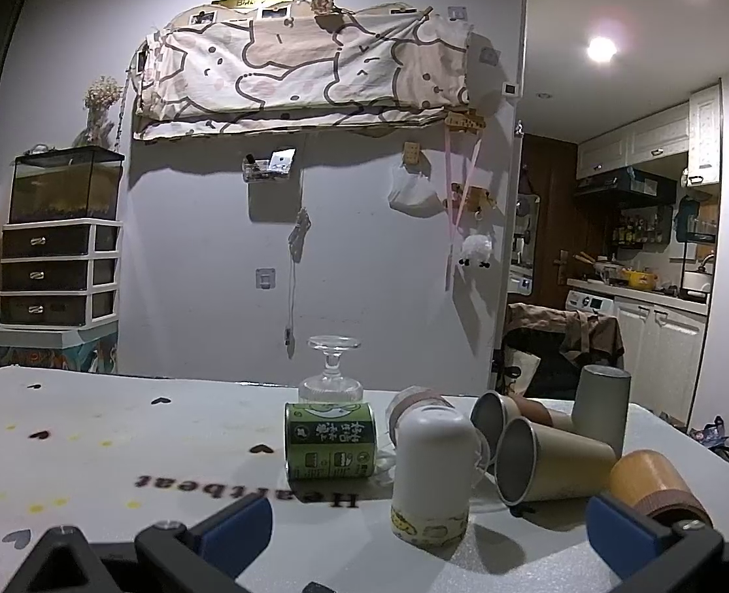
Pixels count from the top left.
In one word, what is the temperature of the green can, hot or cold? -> Unknown
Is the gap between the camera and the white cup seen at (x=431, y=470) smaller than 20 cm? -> no
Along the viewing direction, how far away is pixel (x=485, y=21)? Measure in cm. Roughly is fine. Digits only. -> 124
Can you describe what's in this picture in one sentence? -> A gripper's two blue-padded fingers reach over a white table holding a green can, a white bottle-like container, an upside-down glass and several cups, with a wall and a kitchen area behind.
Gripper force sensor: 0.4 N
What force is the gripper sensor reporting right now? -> It reads 0.4 N.
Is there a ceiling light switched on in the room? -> Yes, a ceiling light is on at the upper right.
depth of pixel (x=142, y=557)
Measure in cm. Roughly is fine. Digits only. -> 8
